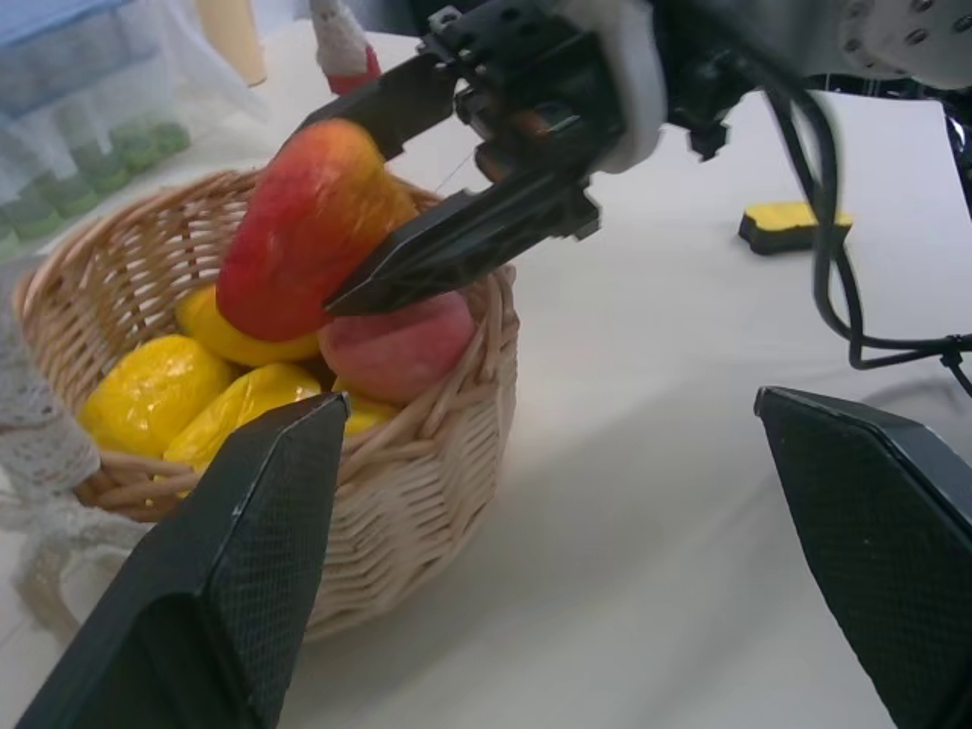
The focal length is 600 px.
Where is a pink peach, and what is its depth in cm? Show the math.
Position in the image: (407, 342)
Opposite edges: (333, 369), (472, 339)
Span in the image = √((472 - 333)² + (369 - 339)²) = 142 px
Physical span ≈ 5.1 cm
Distance from the camera = focal length · physical span / span in the image = 600 · 5.1 / 142 = 21.5 cm
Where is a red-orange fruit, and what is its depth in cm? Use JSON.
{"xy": [309, 231], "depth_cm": 16.6}
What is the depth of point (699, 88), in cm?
17.4
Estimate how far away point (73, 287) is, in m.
0.245
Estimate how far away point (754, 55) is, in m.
0.162
